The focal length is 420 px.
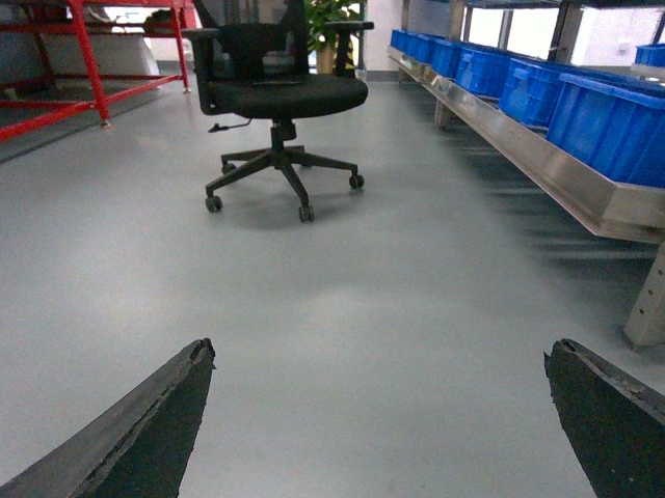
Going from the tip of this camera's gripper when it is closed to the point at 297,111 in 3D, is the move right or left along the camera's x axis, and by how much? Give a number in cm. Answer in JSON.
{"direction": "left", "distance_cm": 14.2}

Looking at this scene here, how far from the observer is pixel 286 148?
5.624 ft

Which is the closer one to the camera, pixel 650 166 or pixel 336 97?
pixel 650 166

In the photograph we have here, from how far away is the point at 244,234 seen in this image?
1402 mm

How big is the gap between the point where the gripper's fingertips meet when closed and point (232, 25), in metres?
1.715

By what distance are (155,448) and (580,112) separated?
44.05 inches

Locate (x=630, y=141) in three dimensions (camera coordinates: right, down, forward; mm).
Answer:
(564, -225, 797)

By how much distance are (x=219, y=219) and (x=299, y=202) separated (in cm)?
31.8

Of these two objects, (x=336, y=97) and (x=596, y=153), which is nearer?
(x=596, y=153)

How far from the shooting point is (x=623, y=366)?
88.7cm

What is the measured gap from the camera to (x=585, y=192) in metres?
0.869

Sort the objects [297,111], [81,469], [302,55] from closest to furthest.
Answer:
[81,469] < [297,111] < [302,55]

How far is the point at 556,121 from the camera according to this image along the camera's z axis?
1041 millimetres

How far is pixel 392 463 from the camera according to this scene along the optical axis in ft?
2.307

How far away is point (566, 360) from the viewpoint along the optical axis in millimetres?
93

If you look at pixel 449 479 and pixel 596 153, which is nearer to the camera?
pixel 449 479

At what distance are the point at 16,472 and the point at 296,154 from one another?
4.343 ft

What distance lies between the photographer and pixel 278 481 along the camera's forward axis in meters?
0.673

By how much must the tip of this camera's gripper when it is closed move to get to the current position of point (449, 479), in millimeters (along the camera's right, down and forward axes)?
(173, 346, 578)

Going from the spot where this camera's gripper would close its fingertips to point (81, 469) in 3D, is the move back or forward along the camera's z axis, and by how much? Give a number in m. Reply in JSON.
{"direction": "back", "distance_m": 0.041}

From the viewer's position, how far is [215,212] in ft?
5.115

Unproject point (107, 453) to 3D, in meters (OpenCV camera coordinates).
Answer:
(-0.035, 0.030, 0.063)

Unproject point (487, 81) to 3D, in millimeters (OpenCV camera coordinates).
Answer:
(570, -676, 1580)

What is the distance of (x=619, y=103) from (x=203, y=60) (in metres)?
1.173

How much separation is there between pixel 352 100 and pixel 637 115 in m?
0.884

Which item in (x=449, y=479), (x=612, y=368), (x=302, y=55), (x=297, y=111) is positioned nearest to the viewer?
(x=612, y=368)
